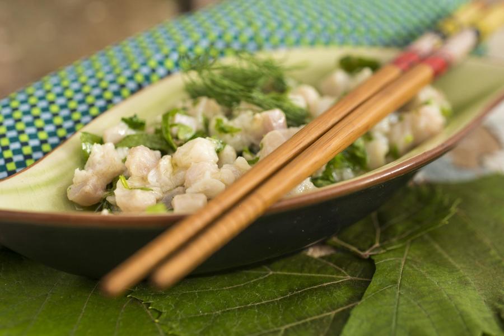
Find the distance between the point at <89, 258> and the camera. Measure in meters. Around 0.301 m.
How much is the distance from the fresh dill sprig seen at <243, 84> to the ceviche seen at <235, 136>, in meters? They're about 0.041 m apart.
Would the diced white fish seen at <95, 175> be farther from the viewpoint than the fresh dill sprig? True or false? False.
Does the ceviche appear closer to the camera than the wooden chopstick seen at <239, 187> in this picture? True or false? False.
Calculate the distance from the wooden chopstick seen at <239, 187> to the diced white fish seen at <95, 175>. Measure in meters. The distance is about 0.073 m.
